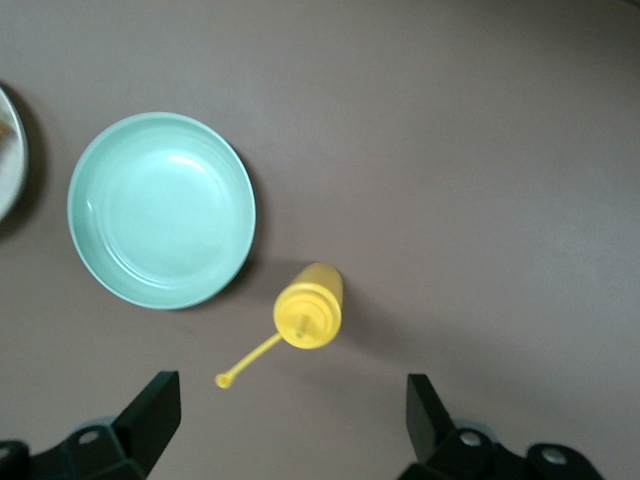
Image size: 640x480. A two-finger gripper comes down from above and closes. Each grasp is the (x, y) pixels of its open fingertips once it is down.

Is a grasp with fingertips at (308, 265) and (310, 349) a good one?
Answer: Yes

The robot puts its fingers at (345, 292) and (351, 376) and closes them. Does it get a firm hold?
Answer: No

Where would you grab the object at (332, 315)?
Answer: [[269, 287], [353, 328]]

